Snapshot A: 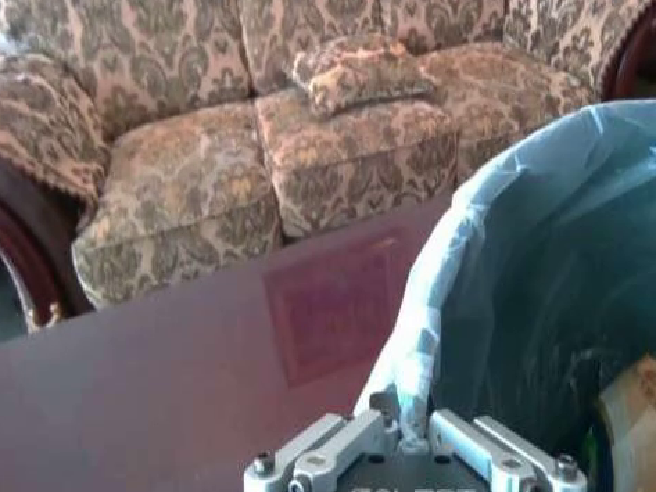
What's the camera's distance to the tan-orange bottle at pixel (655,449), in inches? 9.4 inches
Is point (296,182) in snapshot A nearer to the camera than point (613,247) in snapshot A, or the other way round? point (613,247) in snapshot A
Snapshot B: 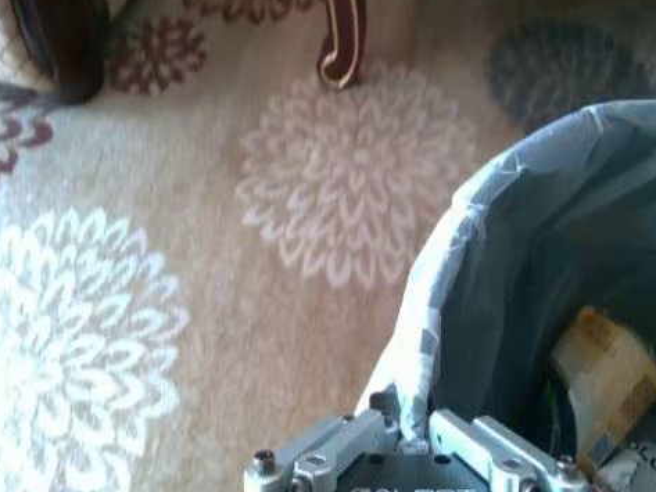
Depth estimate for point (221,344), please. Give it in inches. 26.6 inches
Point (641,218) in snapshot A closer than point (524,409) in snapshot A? yep
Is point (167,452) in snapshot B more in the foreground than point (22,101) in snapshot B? yep
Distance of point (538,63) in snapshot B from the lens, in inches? 37.1 inches
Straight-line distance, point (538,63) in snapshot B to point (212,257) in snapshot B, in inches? 29.3 inches
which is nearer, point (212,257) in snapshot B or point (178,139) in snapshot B point (212,257) in snapshot B
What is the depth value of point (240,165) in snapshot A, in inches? 52.5 inches
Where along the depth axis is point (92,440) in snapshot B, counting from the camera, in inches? 24.5 inches
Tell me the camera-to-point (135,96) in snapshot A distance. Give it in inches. 65.3 inches
